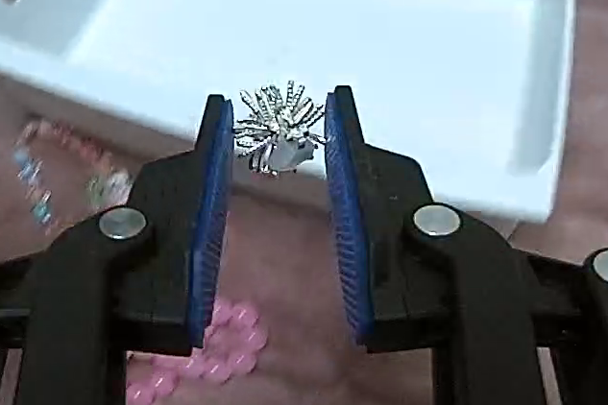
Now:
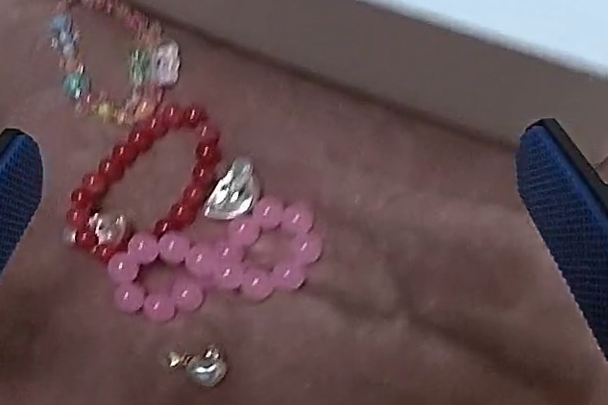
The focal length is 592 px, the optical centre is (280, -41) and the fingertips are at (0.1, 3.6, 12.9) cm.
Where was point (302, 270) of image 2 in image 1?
[252, 355]
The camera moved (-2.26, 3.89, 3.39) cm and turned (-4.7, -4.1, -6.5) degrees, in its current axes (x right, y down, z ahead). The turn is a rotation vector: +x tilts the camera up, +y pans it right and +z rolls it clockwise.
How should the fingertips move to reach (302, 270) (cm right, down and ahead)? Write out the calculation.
In image 1: (252, 355)
Lens distortion: too large to triangulate
Depth ≈ 19.5 cm
Right of the camera ≈ 0.8 cm
Down from the camera ≈ 11.4 cm
Offset = (right, down, depth) - fingertips = (0.8, 11.4, 19.5) - (0.1, 3.6, 12.9) = (0.7, 7.8, 6.6) cm
Is that point where the fingertips would close? no
